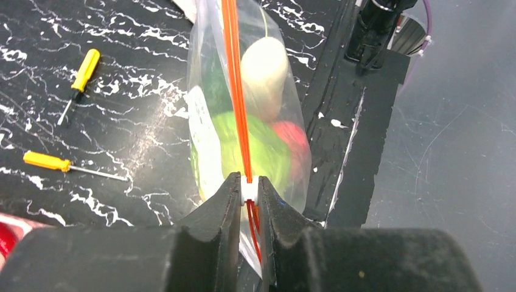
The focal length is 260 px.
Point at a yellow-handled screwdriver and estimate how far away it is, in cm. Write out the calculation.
Position in the image: (90, 62)
Edge pixels: (59, 124), (96, 50)
Span in pixels = √((96 − 59)² + (124 − 50)²) = 83 px
True span ≈ 14.7 cm
Distance = focal length × true span ÷ span in pixels = 260 × 14.7 ÷ 83 = 46.0 cm
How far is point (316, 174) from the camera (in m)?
0.42
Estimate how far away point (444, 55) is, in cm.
48.9
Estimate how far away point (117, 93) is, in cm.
45.6
